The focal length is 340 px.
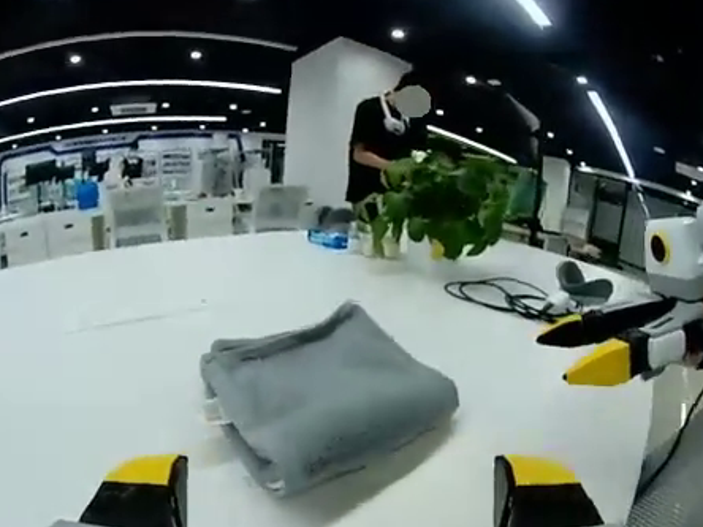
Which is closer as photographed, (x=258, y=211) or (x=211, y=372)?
(x=211, y=372)

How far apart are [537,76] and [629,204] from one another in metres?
3.22

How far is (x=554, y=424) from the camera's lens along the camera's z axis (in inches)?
10.58

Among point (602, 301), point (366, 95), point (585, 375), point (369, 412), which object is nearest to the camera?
point (585, 375)

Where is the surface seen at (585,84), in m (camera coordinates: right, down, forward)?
(2.916, -2.420, 3.064)

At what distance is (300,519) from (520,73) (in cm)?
475.7

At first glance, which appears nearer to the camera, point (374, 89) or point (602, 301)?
point (602, 301)

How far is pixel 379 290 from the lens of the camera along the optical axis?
2.131 feet

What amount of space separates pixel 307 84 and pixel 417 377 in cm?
419.4

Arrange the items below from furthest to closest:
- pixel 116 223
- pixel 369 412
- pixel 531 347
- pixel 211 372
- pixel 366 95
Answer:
1. pixel 366 95
2. pixel 116 223
3. pixel 531 347
4. pixel 211 372
5. pixel 369 412

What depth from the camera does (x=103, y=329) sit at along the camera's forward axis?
1.233ft

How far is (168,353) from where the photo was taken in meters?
0.34

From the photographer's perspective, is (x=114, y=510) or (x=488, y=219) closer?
(x=114, y=510)

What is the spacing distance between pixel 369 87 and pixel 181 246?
3279 mm

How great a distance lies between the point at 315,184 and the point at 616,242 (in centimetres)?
539.6

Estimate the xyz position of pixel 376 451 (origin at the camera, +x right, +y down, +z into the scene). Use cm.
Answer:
(1.7, 13.3, 21.2)

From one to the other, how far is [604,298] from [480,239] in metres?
0.34

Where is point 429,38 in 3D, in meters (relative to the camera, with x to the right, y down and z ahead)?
(0.878, -2.654, 3.198)

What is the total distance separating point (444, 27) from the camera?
114.62 inches

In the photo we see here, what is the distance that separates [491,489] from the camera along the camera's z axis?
0.637ft

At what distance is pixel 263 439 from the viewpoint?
0.19m

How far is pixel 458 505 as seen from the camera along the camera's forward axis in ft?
0.59

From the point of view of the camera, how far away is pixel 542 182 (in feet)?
5.72
